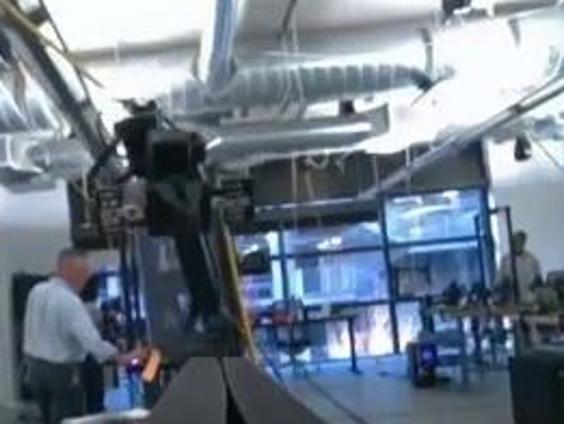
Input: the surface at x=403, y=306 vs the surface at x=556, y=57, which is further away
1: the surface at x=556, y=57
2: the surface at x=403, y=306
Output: 2
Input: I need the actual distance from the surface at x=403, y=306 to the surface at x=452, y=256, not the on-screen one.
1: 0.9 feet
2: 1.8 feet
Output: 2
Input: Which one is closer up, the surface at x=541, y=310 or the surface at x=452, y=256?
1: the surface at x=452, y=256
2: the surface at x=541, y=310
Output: 2
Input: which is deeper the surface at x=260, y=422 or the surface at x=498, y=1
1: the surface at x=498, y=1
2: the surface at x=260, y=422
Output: 1
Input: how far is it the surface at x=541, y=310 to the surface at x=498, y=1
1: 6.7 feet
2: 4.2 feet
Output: 1
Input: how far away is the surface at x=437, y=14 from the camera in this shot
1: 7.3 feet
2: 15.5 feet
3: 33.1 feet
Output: 2
